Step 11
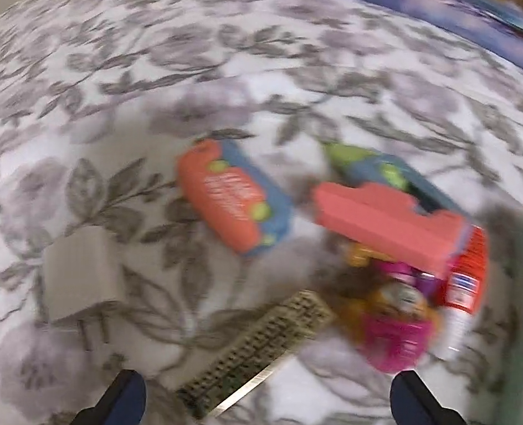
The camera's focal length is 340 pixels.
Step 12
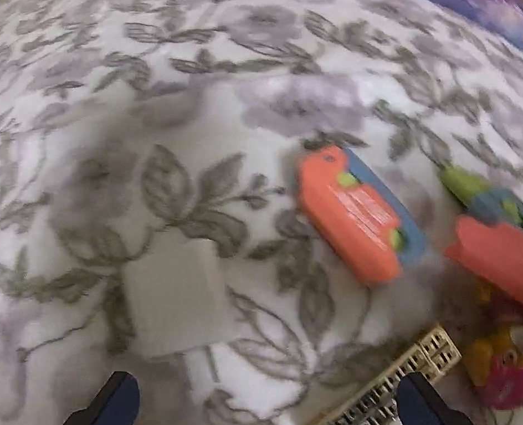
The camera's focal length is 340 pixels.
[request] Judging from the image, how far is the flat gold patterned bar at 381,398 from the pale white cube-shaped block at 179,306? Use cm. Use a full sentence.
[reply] The 3D distance between the flat gold patterned bar at 381,398 and the pale white cube-shaped block at 179,306 comes to 9.1cm.
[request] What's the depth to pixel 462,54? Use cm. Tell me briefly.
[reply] Pixel 462,54 appears at a camera distance of 24.6cm.
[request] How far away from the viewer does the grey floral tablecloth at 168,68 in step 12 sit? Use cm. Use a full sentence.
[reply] Relative to the camera, the grey floral tablecloth at 168,68 in step 12 sits at a depth of 22.7cm.
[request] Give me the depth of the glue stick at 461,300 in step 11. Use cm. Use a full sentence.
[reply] Seen from the camera, the glue stick at 461,300 in step 11 lies at a depth of 14.6cm.
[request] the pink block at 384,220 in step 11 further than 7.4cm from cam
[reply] yes
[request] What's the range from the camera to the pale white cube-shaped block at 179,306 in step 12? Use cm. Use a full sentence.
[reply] From where the picture was taken, the pale white cube-shaped block at 179,306 in step 12 is about 12.6cm away.
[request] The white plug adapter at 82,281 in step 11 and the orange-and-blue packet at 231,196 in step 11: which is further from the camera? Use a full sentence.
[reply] Given the white plug adapter at 82,281 in step 11 and the orange-and-blue packet at 231,196 in step 11, the farther one from the lens is the orange-and-blue packet.
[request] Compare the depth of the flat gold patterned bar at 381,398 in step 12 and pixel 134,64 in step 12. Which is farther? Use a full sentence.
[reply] Given the flat gold patterned bar at 381,398 in step 12 and pixel 134,64 in step 12, the farther one from the lens is pixel 134,64 in step 12.
